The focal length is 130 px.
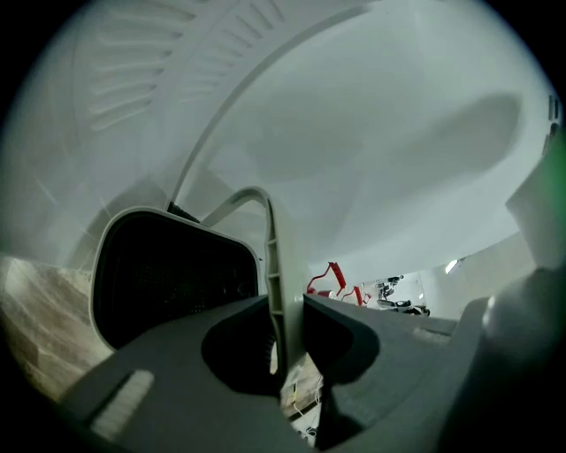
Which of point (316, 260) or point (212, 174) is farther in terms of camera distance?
point (316, 260)

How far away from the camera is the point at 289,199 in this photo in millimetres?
318

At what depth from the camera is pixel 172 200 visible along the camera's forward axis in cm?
37.2

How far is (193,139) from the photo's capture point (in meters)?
0.192

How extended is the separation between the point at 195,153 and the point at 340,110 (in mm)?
287

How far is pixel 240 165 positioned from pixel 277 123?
117 millimetres

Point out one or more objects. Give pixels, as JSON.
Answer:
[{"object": "thin pale bail handle", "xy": [273, 265]}]

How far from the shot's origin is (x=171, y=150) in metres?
0.170

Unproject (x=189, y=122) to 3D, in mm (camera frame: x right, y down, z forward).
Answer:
(-148, -163, 149)

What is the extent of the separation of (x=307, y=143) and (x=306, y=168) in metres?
0.049

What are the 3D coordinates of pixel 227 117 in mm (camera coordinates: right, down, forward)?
(-98, -190, 181)

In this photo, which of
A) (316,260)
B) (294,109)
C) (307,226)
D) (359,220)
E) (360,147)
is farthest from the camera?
(316,260)

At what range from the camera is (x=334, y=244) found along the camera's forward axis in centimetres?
44.1

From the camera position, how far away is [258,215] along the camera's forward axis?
385 millimetres

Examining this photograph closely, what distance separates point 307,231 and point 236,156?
0.923 ft

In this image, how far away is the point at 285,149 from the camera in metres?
0.223

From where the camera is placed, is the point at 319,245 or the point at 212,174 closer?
the point at 212,174

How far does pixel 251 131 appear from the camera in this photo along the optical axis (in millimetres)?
201
